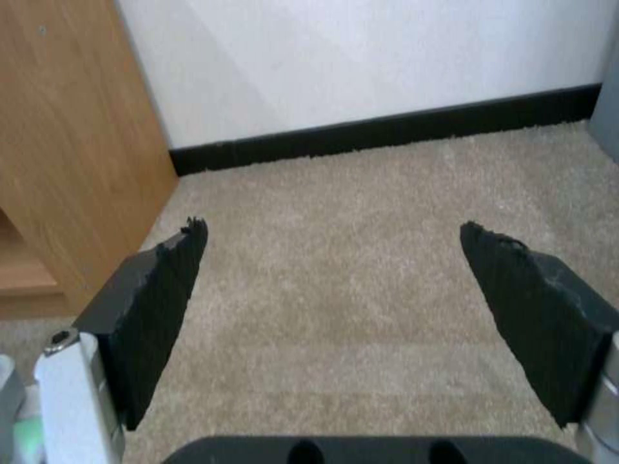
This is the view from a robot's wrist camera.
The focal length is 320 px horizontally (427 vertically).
The point at (553,202) to the point at (109,223), how far? In m, please. Use a full sentence.
The Euclidean distance from the point at (553,202) to the point at (109,223) measures 0.706 m.

Give me the depth of the point at (109,223). In m, please. Use a full sentence.
Measured from the camera, the point at (109,223) is 0.528 m away.

Range to the point at (590,60)? In m, please. Use a full sentence.
Relative to the camera, the point at (590,60) sits at a depth of 0.532 m.

Would you say the point at (95,335) is behind the point at (68,201), depth-wise, from the camera's view? Yes or no?
No

Where along the depth axis is the point at (553,202), counting from the camera? In m, please. Use a full sentence.
The point at (553,202) is at a depth of 0.467 m.

What is the distance between the camera and the point at (410,192)? In m, please. Use a full sentence.
The depth of the point at (410,192) is 0.543 m.

depth from camera for the point at (40,88)
In m, please. Use a full sentence.
The point at (40,88) lies at roughly 0.427 m from the camera.

